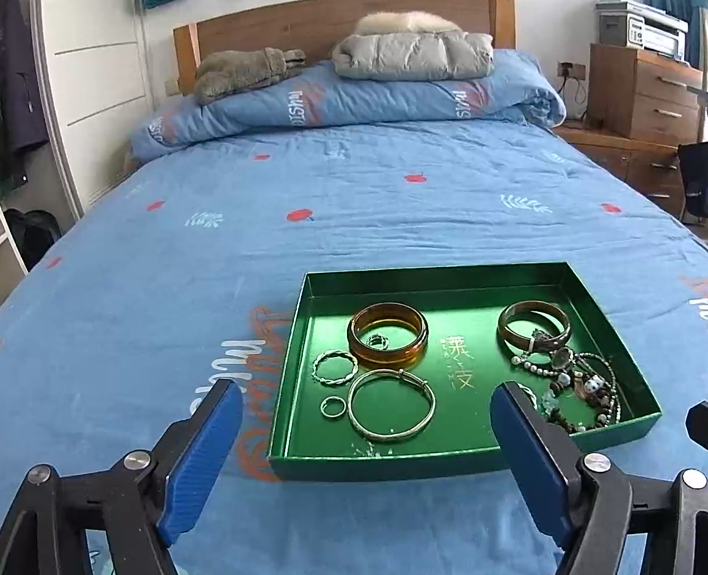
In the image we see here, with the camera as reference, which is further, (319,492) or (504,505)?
(319,492)

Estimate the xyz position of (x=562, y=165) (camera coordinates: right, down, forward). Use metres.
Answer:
(0.508, -0.297, 0.782)

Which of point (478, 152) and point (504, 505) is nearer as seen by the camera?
point (504, 505)

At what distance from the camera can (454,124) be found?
1093 mm

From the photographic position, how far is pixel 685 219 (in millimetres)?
1390

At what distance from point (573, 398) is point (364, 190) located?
1.677ft

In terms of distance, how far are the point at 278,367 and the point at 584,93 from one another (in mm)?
1963

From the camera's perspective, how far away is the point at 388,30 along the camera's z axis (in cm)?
109.0

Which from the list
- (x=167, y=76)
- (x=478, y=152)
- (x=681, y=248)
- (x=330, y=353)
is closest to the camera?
(x=330, y=353)

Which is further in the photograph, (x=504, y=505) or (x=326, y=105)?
(x=326, y=105)

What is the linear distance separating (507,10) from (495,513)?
70.94 inches

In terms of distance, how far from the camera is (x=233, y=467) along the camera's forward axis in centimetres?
25.5

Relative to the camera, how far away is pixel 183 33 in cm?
131.8

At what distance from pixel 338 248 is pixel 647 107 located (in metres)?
1.612

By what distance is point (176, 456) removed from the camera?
0.075 metres

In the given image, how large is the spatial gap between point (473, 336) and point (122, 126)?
171.0 cm

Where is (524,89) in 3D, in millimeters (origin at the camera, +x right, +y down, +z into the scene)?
(583, -683, 1070)

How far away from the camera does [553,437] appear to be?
0.256ft

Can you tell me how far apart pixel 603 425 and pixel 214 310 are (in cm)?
40.9

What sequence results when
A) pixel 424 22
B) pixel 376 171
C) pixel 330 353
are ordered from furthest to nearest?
pixel 424 22, pixel 376 171, pixel 330 353

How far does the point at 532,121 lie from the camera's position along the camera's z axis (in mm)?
1137

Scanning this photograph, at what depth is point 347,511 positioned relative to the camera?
0.224 m

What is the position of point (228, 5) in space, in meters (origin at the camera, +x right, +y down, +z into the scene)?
(-0.590, -1.285, 1.292)
